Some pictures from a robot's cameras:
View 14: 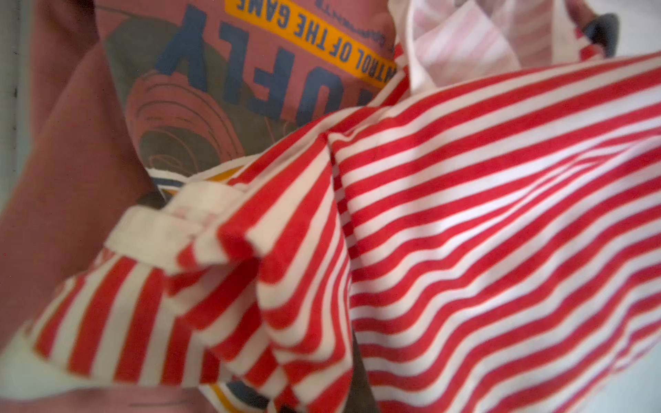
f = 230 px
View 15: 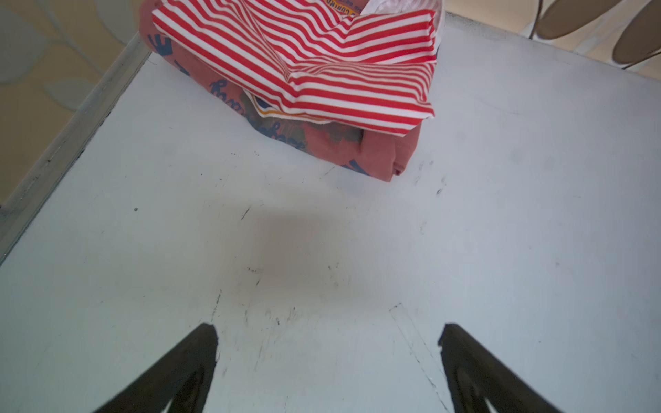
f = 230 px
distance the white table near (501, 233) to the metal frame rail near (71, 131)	0.447 metres
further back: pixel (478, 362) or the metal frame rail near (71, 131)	The metal frame rail near (71, 131)
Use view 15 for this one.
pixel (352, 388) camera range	0.165 metres
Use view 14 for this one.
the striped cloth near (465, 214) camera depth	0.089 metres
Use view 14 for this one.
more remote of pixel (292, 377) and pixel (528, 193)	Pixel (528, 193)
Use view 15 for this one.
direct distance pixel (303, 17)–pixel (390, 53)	0.098 metres
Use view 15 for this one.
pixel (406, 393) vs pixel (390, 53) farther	Pixel (390, 53)
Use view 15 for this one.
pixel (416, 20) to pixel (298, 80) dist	0.117 metres
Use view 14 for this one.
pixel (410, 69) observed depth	0.099 metres
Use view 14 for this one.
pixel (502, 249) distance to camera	0.099 metres
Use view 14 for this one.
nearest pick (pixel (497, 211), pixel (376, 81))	Pixel (497, 211)
